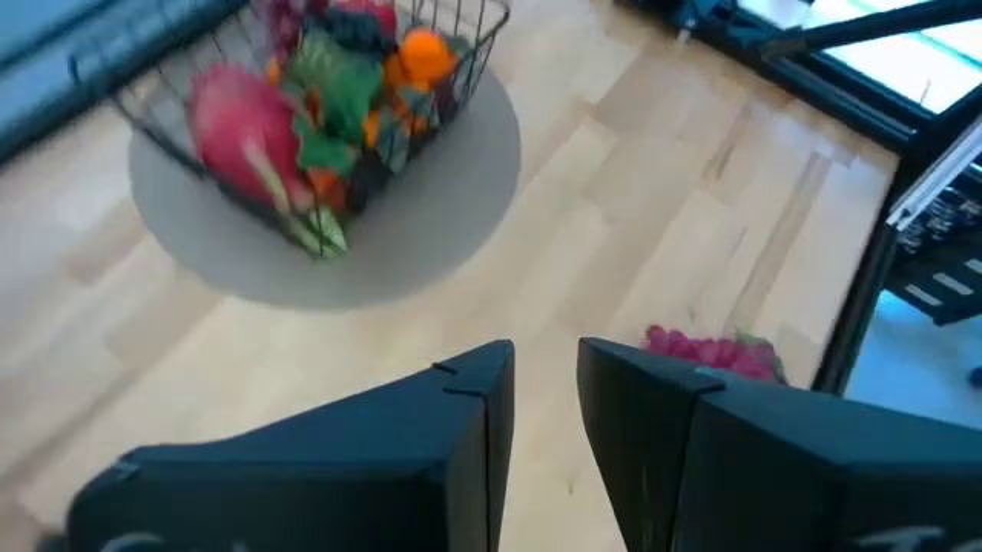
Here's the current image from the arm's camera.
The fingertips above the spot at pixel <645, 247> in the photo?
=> No.
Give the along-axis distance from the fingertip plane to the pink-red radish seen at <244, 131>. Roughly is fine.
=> Looks like 0.31 m.
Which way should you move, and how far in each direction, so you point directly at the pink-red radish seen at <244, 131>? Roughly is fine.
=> Roughly 0.21 m to the left and 0.03 m up.
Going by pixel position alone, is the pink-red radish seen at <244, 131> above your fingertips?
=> Yes.
